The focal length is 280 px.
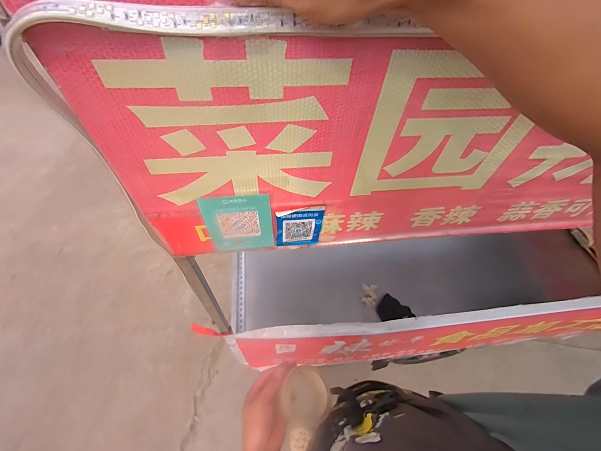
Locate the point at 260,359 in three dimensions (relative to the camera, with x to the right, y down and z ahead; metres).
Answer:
(-0.188, 0.635, 1.319)

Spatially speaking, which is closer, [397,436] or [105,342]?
[397,436]

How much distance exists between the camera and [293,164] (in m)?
0.361

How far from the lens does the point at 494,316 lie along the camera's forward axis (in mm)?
1027

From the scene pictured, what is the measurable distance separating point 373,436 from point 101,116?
19.06 inches

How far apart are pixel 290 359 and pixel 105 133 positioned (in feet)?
3.861

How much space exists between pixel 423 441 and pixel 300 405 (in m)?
0.230

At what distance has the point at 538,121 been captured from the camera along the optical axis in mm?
229

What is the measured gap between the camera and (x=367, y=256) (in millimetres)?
1415

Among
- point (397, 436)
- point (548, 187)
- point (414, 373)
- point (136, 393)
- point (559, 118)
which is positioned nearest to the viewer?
point (559, 118)

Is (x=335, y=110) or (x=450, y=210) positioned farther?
(x=450, y=210)

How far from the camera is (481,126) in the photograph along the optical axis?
34.2 cm

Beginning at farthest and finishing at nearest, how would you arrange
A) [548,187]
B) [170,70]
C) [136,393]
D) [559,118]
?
[136,393]
[548,187]
[170,70]
[559,118]

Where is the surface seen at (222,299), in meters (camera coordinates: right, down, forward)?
(-0.554, 0.523, 1.980)

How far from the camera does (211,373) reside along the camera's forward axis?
1.741m

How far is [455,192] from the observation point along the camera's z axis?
44.7 cm

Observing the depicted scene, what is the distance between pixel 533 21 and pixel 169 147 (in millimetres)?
334

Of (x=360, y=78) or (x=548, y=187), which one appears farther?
(x=548, y=187)

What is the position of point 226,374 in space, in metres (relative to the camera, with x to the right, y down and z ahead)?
(-0.467, 0.941, 1.758)

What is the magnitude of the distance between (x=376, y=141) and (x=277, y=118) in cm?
12.7

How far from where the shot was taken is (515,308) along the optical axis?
1014mm

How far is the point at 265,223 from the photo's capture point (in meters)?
0.449

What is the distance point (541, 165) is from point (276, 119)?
40.1cm
